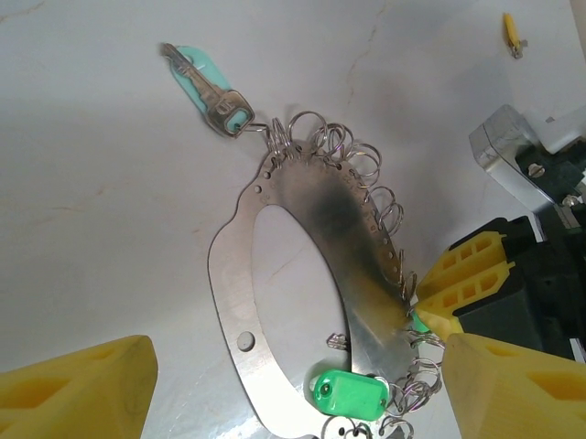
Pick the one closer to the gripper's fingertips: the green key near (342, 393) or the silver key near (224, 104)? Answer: the green key
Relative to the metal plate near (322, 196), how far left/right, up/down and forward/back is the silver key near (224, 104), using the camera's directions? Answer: 5.2 cm to the left / 4.4 cm up / 2.8 cm back
